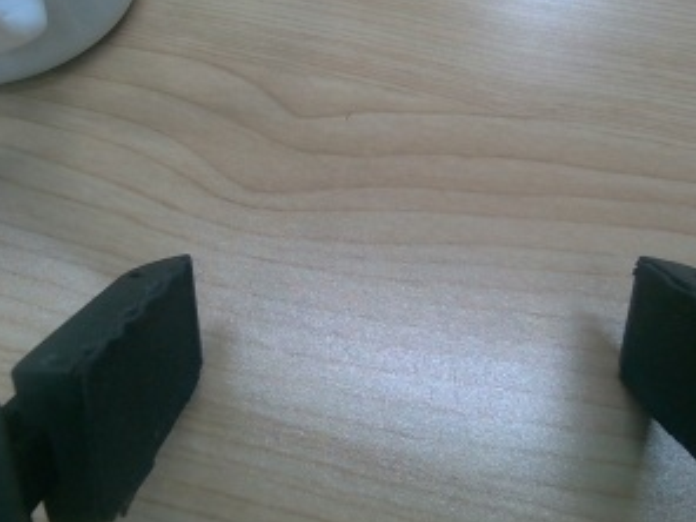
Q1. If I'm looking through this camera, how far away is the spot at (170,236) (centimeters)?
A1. 11.8 centimeters

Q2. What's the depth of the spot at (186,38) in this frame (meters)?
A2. 0.146 meters

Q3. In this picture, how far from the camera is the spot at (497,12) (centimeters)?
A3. 14.8 centimeters

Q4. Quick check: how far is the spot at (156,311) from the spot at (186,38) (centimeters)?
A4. 10.1 centimeters

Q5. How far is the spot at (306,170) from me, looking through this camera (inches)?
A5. 4.9 inches

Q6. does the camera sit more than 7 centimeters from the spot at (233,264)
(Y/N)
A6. Y

